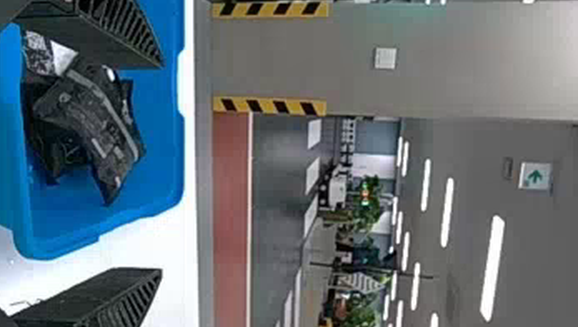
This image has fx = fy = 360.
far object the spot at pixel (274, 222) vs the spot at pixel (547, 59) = The spot at pixel (274, 222).
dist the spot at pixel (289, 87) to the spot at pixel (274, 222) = 2.60 metres.
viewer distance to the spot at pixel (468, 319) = 5.08 metres.
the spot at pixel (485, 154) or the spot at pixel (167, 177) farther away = The spot at pixel (485, 154).
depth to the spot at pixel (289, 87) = 2.43 metres.
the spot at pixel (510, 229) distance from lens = 3.88 metres.
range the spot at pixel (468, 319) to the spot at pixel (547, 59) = 4.28 metres.
